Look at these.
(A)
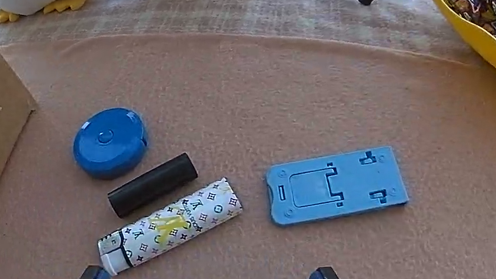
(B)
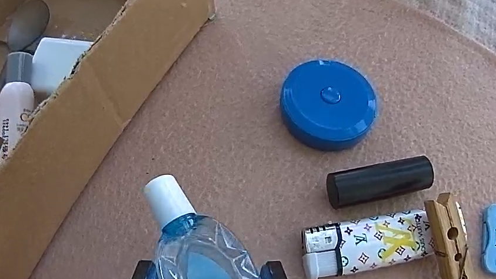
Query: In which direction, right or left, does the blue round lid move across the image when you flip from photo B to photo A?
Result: left
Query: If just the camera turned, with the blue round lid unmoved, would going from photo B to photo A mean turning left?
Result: no
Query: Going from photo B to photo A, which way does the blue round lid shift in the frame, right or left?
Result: left
